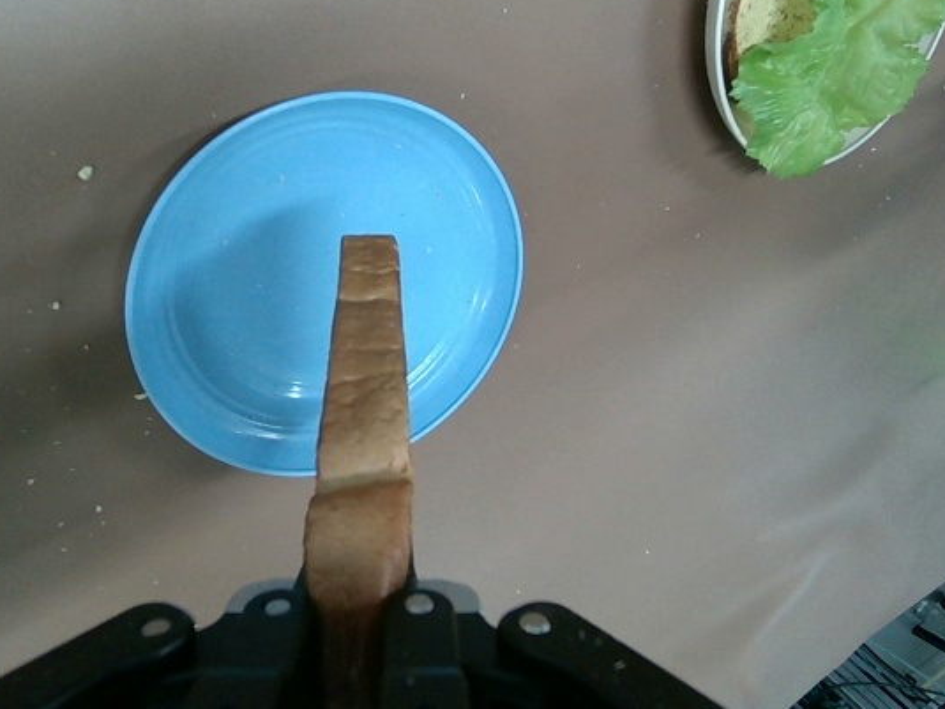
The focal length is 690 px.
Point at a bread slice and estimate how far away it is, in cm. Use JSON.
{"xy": [359, 515], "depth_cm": 12.6}
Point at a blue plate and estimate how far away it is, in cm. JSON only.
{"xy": [234, 267], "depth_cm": 32.0}
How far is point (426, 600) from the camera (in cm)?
11.8
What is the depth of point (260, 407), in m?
0.352
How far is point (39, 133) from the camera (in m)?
0.271
